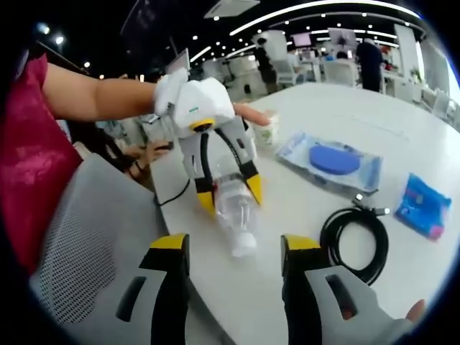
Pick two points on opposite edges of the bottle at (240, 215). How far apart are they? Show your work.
True size ~ 5.1 cm
Opposite edges: (216, 215), (256, 215)
Apparent size = 256 - 216 = 40 px
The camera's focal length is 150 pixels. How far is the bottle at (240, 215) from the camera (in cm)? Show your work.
Depth = focal length * true size / apparent size = 150 * 5.1 / 40 = 19.1 cm
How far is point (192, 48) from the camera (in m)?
3.73
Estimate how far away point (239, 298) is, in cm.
12.9
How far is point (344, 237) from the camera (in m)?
0.14
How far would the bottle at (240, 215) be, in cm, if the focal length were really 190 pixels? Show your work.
Depth = focal length * true size / apparent size = 190 * 5.1 / 40 = 24.2 cm
